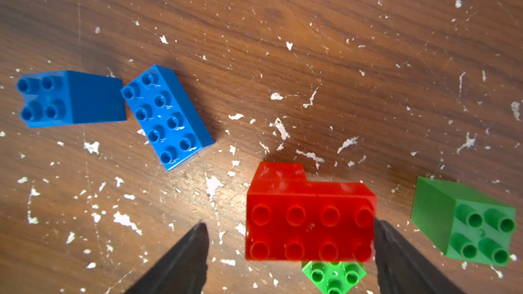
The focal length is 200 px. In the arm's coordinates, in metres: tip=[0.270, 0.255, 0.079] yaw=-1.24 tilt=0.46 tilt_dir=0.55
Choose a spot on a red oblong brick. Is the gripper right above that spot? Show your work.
Red oblong brick: pixel (310, 229)
Going straight down, the gripper lands at: (285, 235)
Offset right in the picture ≈ 0.012 m
Offset up in the picture ≈ 0.003 m
Picture right, in the arm's axes = (cos(yaw), sin(yaw)) = (cos(-1.24), sin(-1.24)) = (0.325, -0.946)
Picture up, in the arm's axes = (-sin(yaw), cos(yaw)) = (0.946, 0.325)
Move = offset right · picture right + offset up · picture up = 0.012 · (0.325, -0.946) + 0.003 · (0.946, 0.325) = (0.007, -0.010) m
Target = tip + move = (0.270, 0.255) + (0.007, -0.010) = (0.277, 0.245) m
Length of the move = √(0.007² + (-0.010)²) = 0.012 m
Lined up (within 0.02 m)? 0.012 < 0.02, so yes
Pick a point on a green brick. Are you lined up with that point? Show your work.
Green brick: pixel (333, 278)
Going straight down, the gripper lands at: (285, 235)
Offset right in the picture ≈ 0.029 m
Offset up in the picture ≈ -0.049 m
Picture right, in the arm's axes = (cos(yaw), sin(yaw)) = (cos(-1.24), sin(-1.24)) = (0.325, -0.946)
Picture up, in the arm's axes = (-sin(yaw), cos(yaw)) = (0.946, 0.325)
Move = offset right · picture right + offset up · picture up = 0.029 · (0.325, -0.946) + (-0.049) · (0.946, 0.325) = (-0.037, -0.043) m
Target = tip + move = (0.270, 0.255) + (-0.037, -0.043) = (0.233, 0.212) m
Length of the move = √((-0.037)² + (-0.043)²) = 0.057 m
Lined up (within 0.02 m)? 0.057 ≥ 0.02, so no
